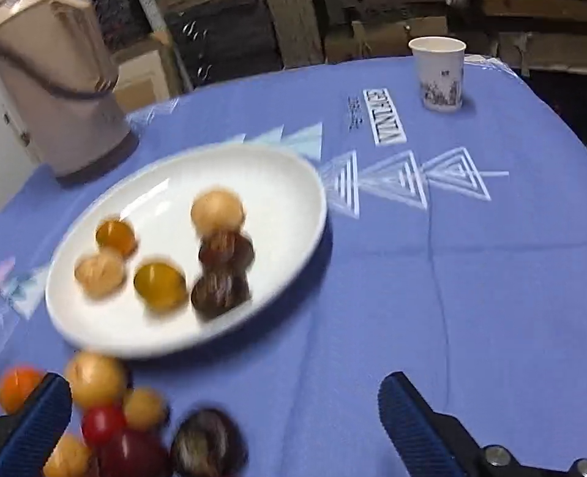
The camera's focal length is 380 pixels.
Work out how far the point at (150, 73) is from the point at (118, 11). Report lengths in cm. ~34.6cm
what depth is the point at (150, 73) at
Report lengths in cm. ~128.7cm
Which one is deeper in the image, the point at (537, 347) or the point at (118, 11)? the point at (118, 11)
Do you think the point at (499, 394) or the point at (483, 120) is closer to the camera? the point at (499, 394)
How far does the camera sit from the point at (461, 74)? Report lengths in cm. ~40.1cm
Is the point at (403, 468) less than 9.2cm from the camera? nope
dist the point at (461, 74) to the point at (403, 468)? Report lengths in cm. ~42.5cm
